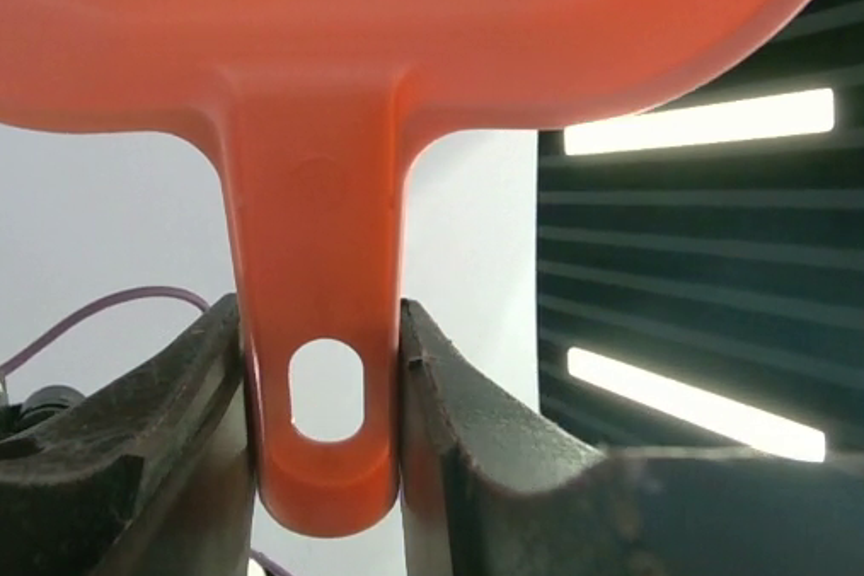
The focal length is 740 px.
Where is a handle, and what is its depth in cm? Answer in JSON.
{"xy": [311, 169], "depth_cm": 9.9}
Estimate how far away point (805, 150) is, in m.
2.112
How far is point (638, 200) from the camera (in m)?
2.699
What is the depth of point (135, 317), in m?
0.869
